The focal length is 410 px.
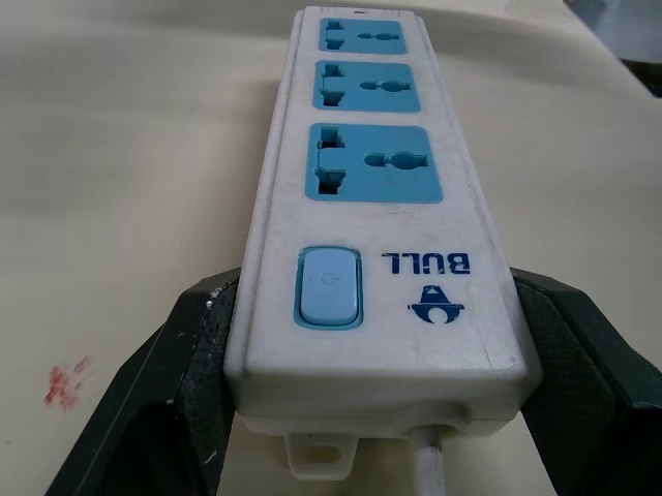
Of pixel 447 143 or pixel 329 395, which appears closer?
pixel 329 395

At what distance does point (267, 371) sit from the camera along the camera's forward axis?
0.227 ft

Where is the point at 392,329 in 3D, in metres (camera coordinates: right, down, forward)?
(0.011, 0.014, 0.073)

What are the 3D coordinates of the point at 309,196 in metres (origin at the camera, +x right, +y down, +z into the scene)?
(-0.005, -0.012, 0.095)

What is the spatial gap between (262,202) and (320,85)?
2.30 inches

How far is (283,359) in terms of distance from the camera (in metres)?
0.070

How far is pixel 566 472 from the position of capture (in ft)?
0.218

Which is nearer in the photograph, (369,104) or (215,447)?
(215,447)

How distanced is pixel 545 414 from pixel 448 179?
5.6 centimetres

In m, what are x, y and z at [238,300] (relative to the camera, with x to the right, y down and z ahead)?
(-0.017, 0.010, 0.077)

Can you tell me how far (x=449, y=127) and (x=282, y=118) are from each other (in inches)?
1.92

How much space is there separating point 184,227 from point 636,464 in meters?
0.125

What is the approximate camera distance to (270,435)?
85mm

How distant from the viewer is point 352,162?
0.105m

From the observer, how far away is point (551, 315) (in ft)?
0.227

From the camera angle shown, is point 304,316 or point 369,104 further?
point 369,104

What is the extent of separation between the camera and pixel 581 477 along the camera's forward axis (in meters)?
0.063

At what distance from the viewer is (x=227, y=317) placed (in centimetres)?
7.6

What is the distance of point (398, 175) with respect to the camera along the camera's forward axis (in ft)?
0.333

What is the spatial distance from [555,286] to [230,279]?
61 mm

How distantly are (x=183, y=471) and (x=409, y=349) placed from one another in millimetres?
41
